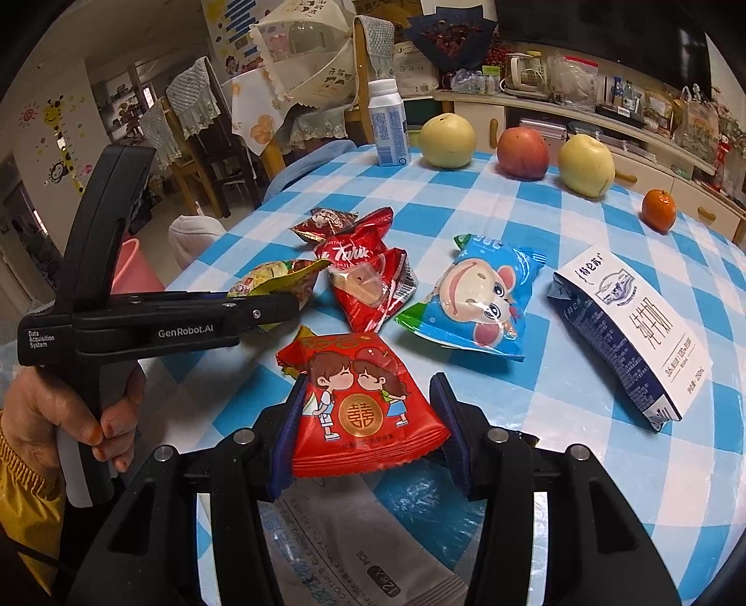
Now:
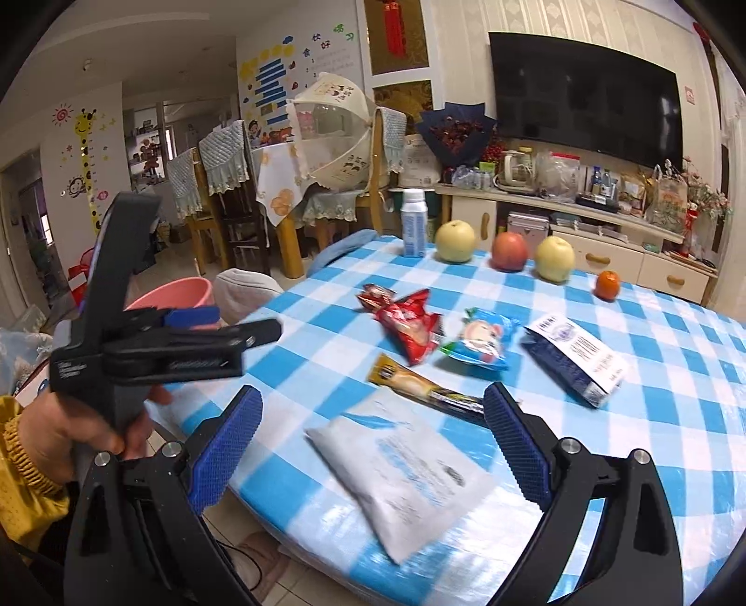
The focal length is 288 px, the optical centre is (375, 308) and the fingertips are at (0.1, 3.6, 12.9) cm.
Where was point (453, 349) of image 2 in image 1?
[424, 318]
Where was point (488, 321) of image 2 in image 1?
[490, 262]
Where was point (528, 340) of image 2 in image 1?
[559, 295]
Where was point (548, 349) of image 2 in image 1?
[594, 320]
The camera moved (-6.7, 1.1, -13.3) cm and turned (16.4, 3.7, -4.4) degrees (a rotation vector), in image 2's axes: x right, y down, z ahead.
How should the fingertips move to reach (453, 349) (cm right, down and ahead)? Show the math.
In image 1: (424, 318)
Lens distortion: small
With the camera's turn undone = (424, 318) rotated by (-16.4, -3.7, 4.4) degrees = (403, 406)
Disparity in y = 406 − 349 = 57 px
Pixels from centre = 406 − 308 = 98 px
Depth = (focal length × move down − pixels from centre × move ahead) ÷ disparity = (288 × 1.1 − 98 × (-13.3)) ÷ 57 = (316.8 − (-1303.4)) ÷ 57 = 1620.2 ÷ 57 = 28.4 cm
Right of the camera ≈ 8.0 cm
Down from the camera ≈ 4.1 cm
From the fingertips = (right, down, depth) − fingertips = (8.0, 4.1, 28.4) − (0.1, 3.6, 12.9) = (7.9, 0.5, 15.5) cm
Is that point where the fingertips would close? no
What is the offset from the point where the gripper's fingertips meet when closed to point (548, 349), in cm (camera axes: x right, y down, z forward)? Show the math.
In image 1: (594, 320)
Lens distortion: noticeable, but triangulation still works here
With the camera's turn undone = (594, 320) rotated by (-16.4, -3.7, 4.4) degrees = (574, 420)
Disparity in y = 420 − 349 = 71 px
Pixels from centre = 420 − 308 = 112 px
Depth = (focal length × move down − pixels from centre × move ahead) ÷ disparity = (288 × 1.1 − 112 × (-13.3)) ÷ 71 = (316.8 − (-1489.6)) ÷ 71 = 1806.4 ÷ 71 = 25.4 cm
Right of the camera ≈ 17.7 cm
Down from the camera ≈ 4.2 cm
From the fingertips = (right, down, depth) − fingertips = (17.7, 4.2, 25.4) − (0.1, 3.6, 12.9) = (17.6, 0.6, 12.5) cm
Is that point where the fingertips would close? no
